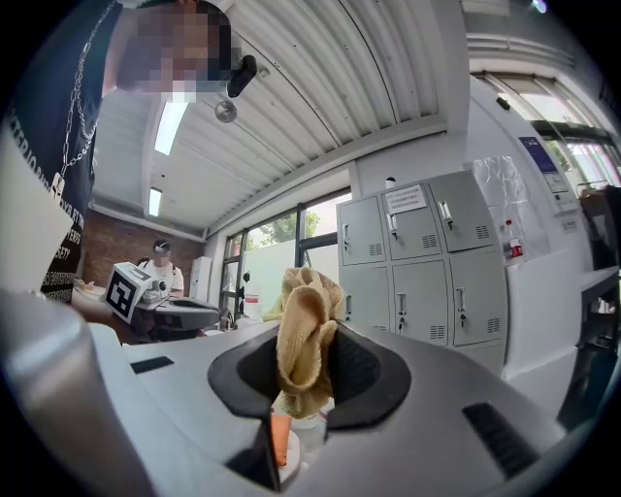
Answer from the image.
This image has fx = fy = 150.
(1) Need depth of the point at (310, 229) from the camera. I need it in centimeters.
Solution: 221.5
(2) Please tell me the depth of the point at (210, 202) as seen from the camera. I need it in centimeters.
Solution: 274.4
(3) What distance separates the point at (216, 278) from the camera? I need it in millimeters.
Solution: 3426
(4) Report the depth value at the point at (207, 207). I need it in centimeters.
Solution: 291.5
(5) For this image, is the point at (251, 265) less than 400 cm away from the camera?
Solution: yes
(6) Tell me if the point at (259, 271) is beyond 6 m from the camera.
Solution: no
